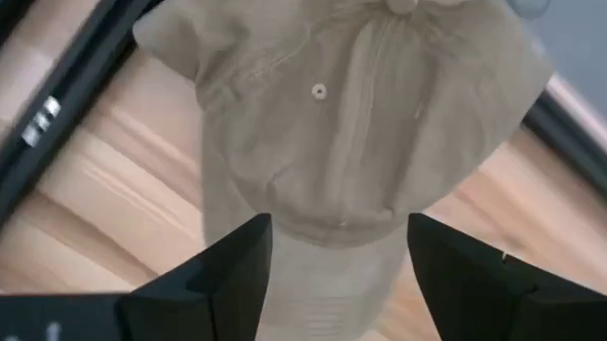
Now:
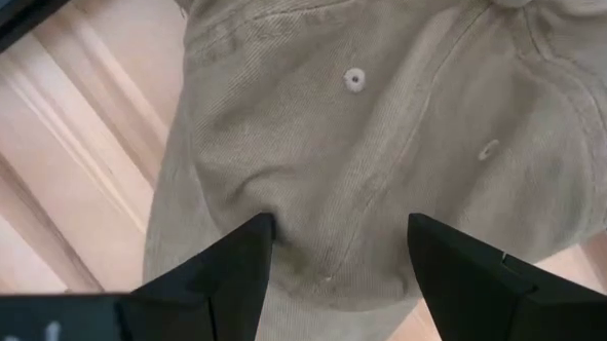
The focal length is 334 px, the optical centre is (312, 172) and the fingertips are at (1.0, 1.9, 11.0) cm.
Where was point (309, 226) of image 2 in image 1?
[319, 199]
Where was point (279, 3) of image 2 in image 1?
[259, 64]
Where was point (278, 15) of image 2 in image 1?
[261, 72]
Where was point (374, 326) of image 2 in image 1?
[381, 252]
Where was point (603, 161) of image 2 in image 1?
[486, 96]
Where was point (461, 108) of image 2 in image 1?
[391, 90]
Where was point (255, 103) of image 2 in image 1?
[262, 130]
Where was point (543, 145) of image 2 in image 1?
[449, 98]
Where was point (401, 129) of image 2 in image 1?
[360, 116]
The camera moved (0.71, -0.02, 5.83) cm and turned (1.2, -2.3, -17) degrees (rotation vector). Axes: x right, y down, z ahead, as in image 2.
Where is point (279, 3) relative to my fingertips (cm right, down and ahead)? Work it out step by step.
In image 1: (259, 64)
Lens distortion: small
Without the rotation = (259, 64) rotated by (-1.2, 2.3, 17) degrees = (305, 63)
Parallax in y = 63 − 3 = 60 px
Pixels from centre = 63 − 172 = -109 px
Depth = (focal length × move down − pixels from centre × move ahead) ÷ parallax = (334 × (-0.02) − (-109) × 5.83) ÷ 60 = (-6.68 − (-635.47)) ÷ 60 = 628.79 ÷ 60 = 10.5 cm
Right of the camera = (x − centre x) × depth ÷ focal length = (279 − 312) × 10.5 ÷ 334 = -1.0 cm
Down from the camera = (y − centre y) × depth ÷ focal length = (3 − 172) × 10.5 ÷ 334 = -5.3 cm
Offset = (right, down, depth) − fingertips = (-1.0, -5.3, 10.5) − (1.0, 1.9, 11.0) = (-2.0, -7.2, -0.5) cm
Would closing now pinch that exact spot? no
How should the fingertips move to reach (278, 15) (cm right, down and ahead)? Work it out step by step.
In image 1: (261, 72)
Lens distortion: small
Without the rotation = (261, 72) rotated by (-1.2, 2.3, 17) degrees = (305, 71)
Parallax in y = 71 − 15 = 56 px
Pixels from centre = 71 − 172 = -101 px
Depth = (focal length × move down − pixels from centre × move ahead) ÷ parallax = (334 × (-0.02) − (-101) × 5.83) ÷ 56 = (-6.68 − (-588.83)) ÷ 56 = 582.15 ÷ 56 = 10.4 cm
Right of the camera = (x − centre x) × depth ÷ focal length = (278 − 312) × 10.4 ÷ 334 = -1.1 cm
Down from the camera = (y − centre y) × depth ÷ focal length = (15 − 172) × 10.4 ÷ 334 = -4.9 cm
Offset = (right, down, depth) − fingertips = (-1.1, -4.9, 10.4) − (1.0, 1.9, 11.0) = (-2.1, -6.8, -0.6) cm
Would closing now pinch that exact spot? no
